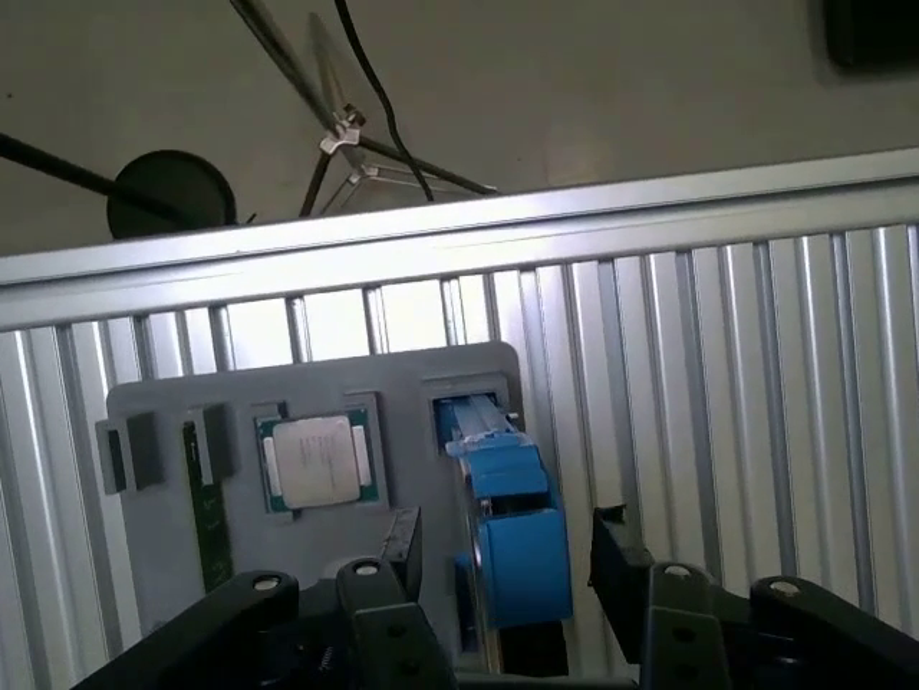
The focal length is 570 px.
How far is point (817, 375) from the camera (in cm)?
30.0
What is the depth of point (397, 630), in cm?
9.0
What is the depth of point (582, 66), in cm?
110.5
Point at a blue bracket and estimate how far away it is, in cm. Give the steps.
Pixel: (514, 506)
Edge pixels: (471, 517), (557, 494)
Apparent size = √((557 − 471)² + (517 − 494)²) = 89 px
Actual size ≈ 2.3 cm
Distance from the camera = focal length × actual size ÷ apparent size = 570 × 2.3 ÷ 89 = 14.7 cm
